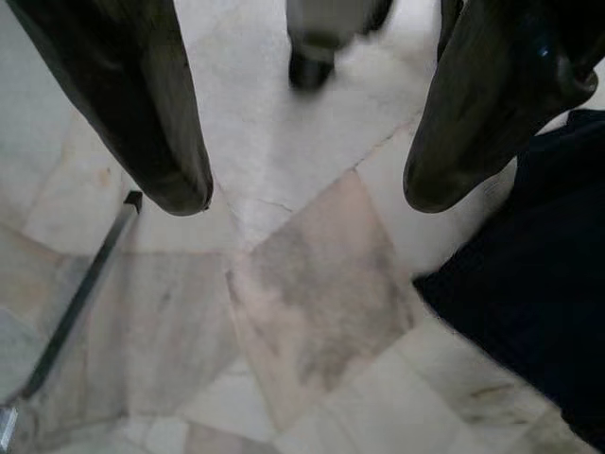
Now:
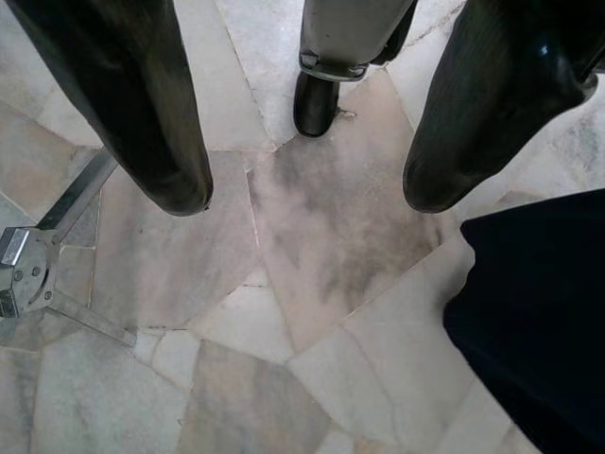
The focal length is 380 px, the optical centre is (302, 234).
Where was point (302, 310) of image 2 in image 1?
[283, 393]
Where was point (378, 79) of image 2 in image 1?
[348, 180]
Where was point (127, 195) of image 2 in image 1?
[112, 297]
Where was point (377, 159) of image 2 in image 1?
[349, 254]
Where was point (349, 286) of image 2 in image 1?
[326, 369]
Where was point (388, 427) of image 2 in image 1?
out of view
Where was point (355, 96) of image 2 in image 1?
[327, 197]
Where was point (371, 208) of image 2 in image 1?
[344, 299]
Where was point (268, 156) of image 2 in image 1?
[245, 256]
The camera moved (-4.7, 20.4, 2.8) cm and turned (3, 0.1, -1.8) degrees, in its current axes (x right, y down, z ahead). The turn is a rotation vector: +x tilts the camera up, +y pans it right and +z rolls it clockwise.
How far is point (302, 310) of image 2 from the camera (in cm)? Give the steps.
In image 1: (283, 393)
Lens distortion: small
Without the rotation = (283, 393) rotated by (-3, -0.1, 1.8) degrees = (276, 416)
Shift in y = 416 - 310 = 106 px
Pixels from centre = 416 - 234 = 182 px
Depth = (focal length * move down - pixels from centre * move ahead) / shift = (380 * 20.4 - 182 * 2.8) / 106 = (7752 - 509.6) / 106 = 7242.4 / 106 = 68.3 cm
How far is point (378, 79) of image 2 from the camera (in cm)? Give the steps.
In image 1: (348, 180)
Lens distortion: small
Without the rotation = (348, 180) rotated by (-3, -0.1, 1.8) degrees = (348, 202)
Shift in y = 202 - 79 = 123 px
Pixels from centre = 202 - 234 = -32 px
Depth = (focal length * move down - pixels from centre * move ahead) / shift = (380 * 20.4 - (-32) * 2.8) / 123 = (7752 - (-89.6)) / 123 = 7841.6 / 123 = 63.8 cm
